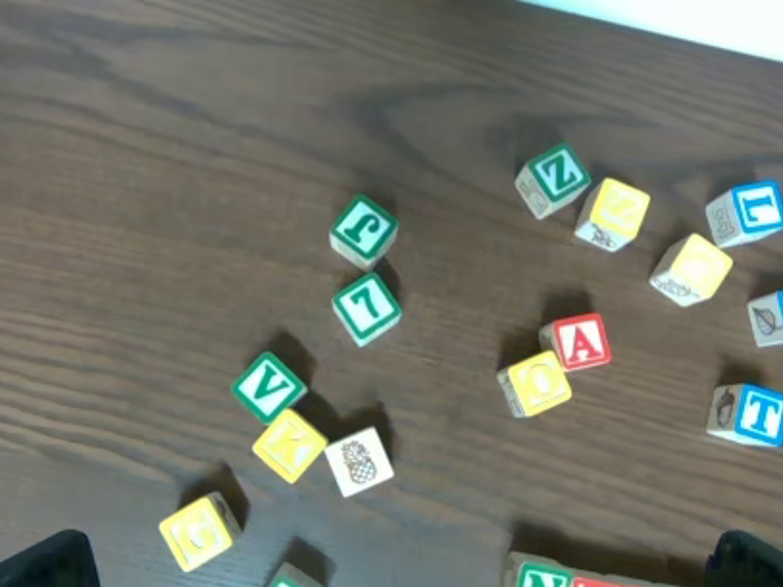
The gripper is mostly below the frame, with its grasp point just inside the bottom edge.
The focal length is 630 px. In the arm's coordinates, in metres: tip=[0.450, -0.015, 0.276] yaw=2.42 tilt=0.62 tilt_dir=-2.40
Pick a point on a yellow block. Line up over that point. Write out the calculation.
Yellow block: at (289, 443)
Spot straight below the gripper: (354, 480)
Offset right in the image ≈ -0.037 m
Offset up in the image ≈ 0.019 m
Image right, in the arm's axes = (cos(yaw), sin(yaw)) = (cos(2.42), sin(2.42)) = (-0.751, 0.661)
Image up, in the arm's axes = (-sin(yaw), cos(yaw)) = (-0.661, -0.751)
Move = offset right × image right + offset up × image up = -0.037 × (-0.751, 0.661) + 0.019 × (-0.661, -0.751) = (0.015, -0.039) m
Goal = tip + move = (0.450, -0.015) + (0.015, -0.039) = (0.465, -0.054) m
Length of the move = √(0.015² + (-0.039)²) = 0.042 m
Lined up to begin with (within 0.02 m)? 0.042 ≥ 0.02, so no
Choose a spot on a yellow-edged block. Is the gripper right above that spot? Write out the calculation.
Yellow-edged block: at (201, 530)
Spot straight below the gripper: (354, 480)
Offset right in the image ≈ -0.083 m
Offset up in the image ≈ -0.027 m
Image right, in the arm's axes = (cos(yaw), sin(yaw)) = (cos(2.42), sin(2.42)) = (-0.751, 0.661)
Image up, in the arm's axes = (-sin(yaw), cos(yaw)) = (-0.661, -0.751)
Move = offset right × image right + offset up × image up = -0.083 × (-0.751, 0.661) + (-0.027) × (-0.661, -0.751) = (0.080, -0.035) m
Goal = tip + move = (0.450, -0.015) + (0.080, -0.035) = (0.530, -0.050) m
Length of the move = √(0.080² + (-0.035)²) = 0.087 m
Lined up (within 0.02 m)? 0.087 ≥ 0.02, so no
